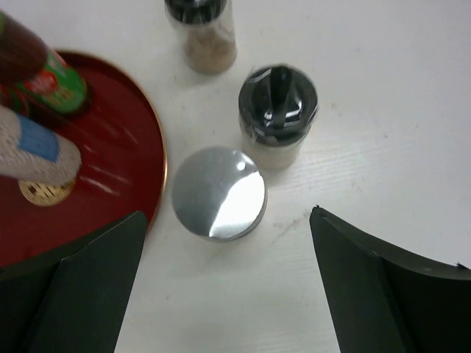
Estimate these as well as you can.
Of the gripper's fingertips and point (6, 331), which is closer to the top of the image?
the gripper's fingertips
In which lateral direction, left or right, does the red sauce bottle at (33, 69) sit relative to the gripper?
left
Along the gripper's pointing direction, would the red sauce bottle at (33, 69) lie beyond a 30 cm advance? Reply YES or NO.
NO
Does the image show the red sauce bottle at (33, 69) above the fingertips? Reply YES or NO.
YES
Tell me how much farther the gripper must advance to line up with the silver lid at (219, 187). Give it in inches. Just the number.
1.1
